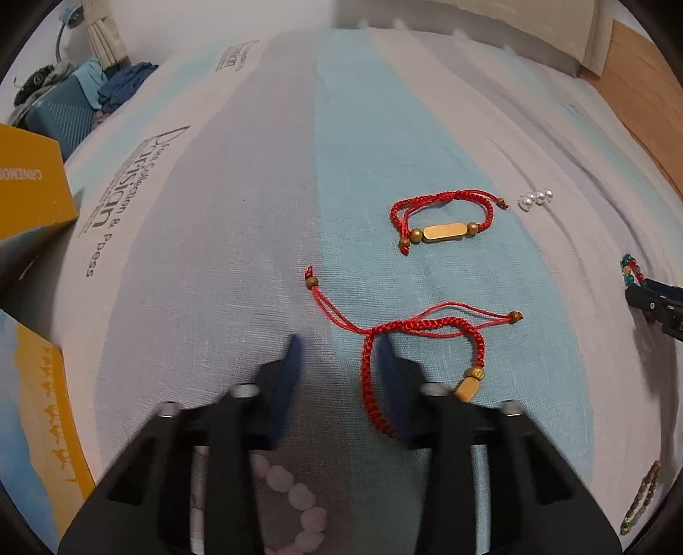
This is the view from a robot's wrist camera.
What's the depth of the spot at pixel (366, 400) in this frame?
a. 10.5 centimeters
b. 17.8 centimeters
a
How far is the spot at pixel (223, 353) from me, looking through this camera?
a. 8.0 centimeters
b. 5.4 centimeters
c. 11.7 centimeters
c
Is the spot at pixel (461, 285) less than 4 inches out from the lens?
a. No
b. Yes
a
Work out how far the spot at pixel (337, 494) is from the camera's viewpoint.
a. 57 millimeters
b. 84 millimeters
b
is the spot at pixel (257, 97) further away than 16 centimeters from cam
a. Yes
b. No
a
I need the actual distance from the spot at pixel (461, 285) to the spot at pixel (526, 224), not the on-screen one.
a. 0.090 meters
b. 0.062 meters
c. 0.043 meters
a
